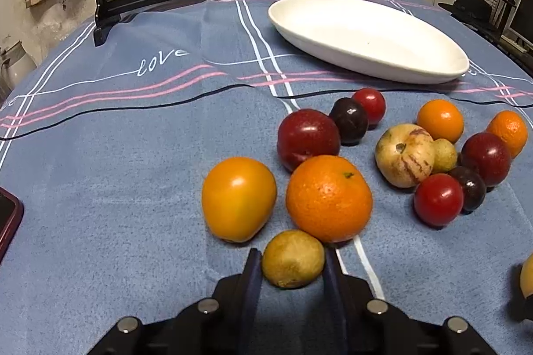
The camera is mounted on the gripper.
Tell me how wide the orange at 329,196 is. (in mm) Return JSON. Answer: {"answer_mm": 39}
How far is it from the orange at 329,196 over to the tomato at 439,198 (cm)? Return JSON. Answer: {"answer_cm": 6.6}
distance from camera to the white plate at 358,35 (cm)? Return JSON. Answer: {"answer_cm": 31.1}
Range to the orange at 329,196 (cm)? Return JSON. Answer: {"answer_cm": 11.8}
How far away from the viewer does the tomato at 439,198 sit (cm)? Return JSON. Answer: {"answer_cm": 13.3}
